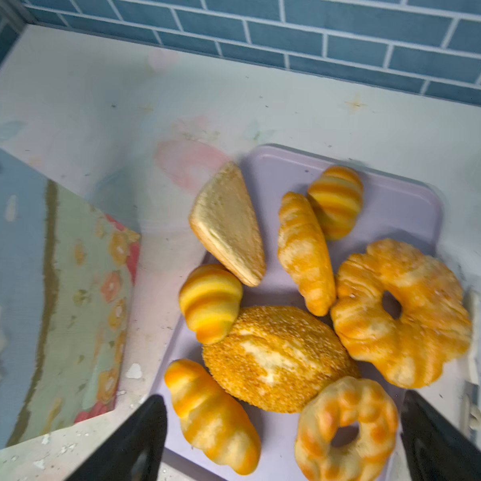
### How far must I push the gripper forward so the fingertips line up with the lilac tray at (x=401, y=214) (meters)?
0.268 m

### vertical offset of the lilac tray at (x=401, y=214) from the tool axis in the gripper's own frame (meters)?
down: 0.029 m

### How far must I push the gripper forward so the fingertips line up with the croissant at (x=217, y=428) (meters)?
0.104 m

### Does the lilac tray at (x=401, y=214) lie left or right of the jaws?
right

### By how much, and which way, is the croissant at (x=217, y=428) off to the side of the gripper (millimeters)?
left: 59 mm

